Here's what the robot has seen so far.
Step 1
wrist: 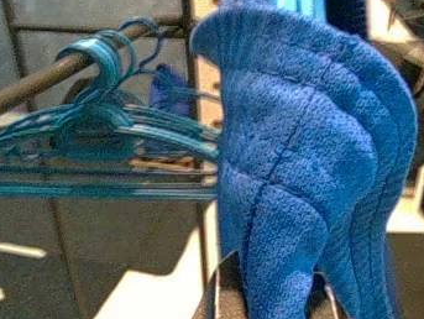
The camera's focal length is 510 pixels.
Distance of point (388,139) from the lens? Point (388,139) sits about 10.5 centimetres away.
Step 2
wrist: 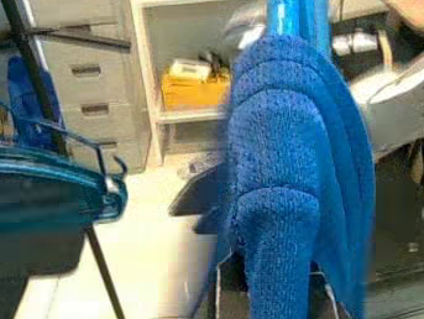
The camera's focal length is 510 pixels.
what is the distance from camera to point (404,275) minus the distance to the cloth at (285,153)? By about 75.8 centimetres.
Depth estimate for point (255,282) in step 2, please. Somewhere near 7.7 centimetres.
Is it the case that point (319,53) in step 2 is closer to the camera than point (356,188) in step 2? Yes.
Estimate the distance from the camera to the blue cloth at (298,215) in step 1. The camera is 7.9 centimetres from the blue cloth at (298,215) in step 1.
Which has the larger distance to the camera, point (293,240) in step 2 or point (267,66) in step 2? Point (267,66) in step 2 is farther.
